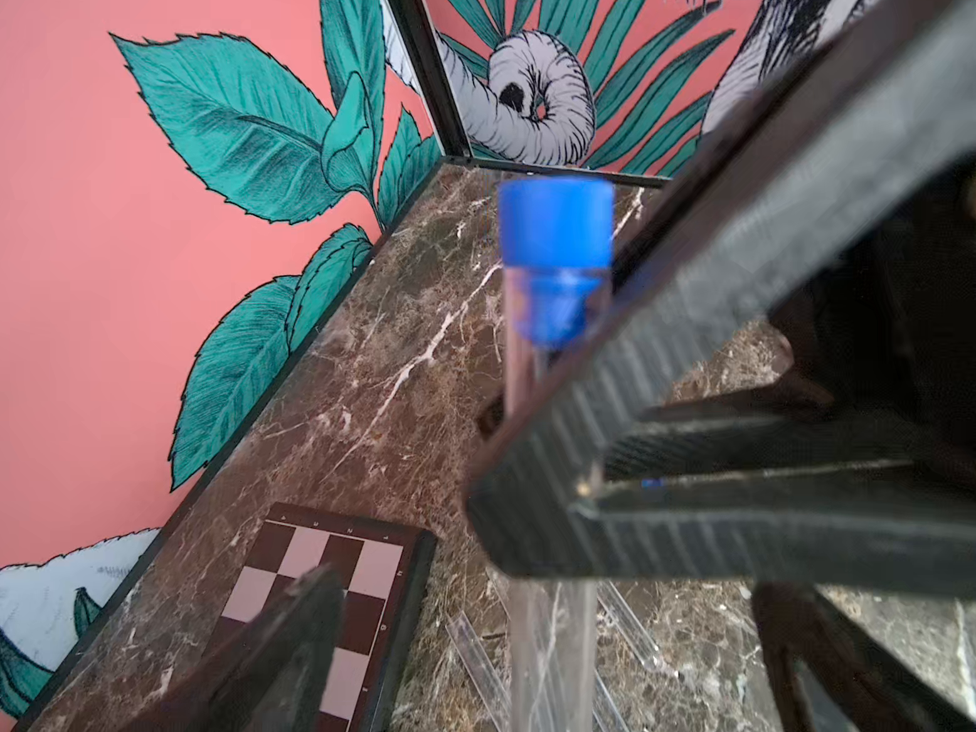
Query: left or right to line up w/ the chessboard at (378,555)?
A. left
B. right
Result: A.
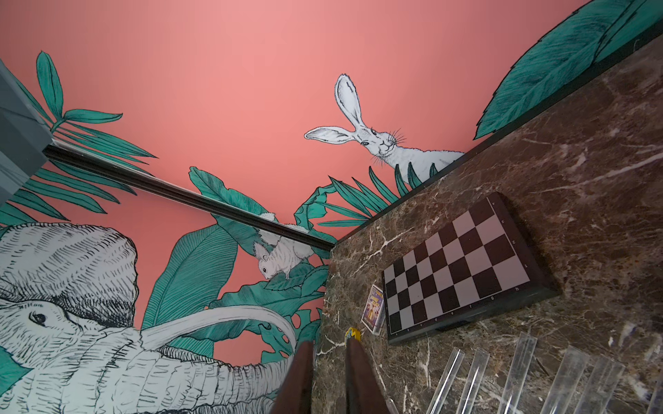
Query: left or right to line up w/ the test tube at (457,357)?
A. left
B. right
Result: B.
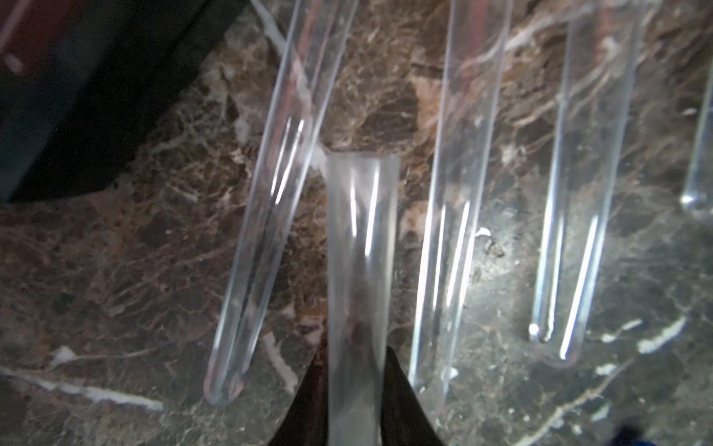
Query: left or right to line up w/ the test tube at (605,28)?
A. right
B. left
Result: A.
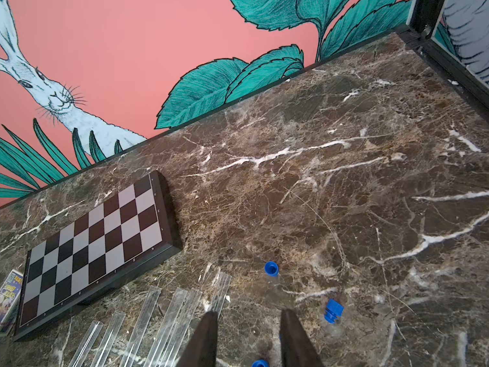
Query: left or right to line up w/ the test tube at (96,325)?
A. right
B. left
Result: B.
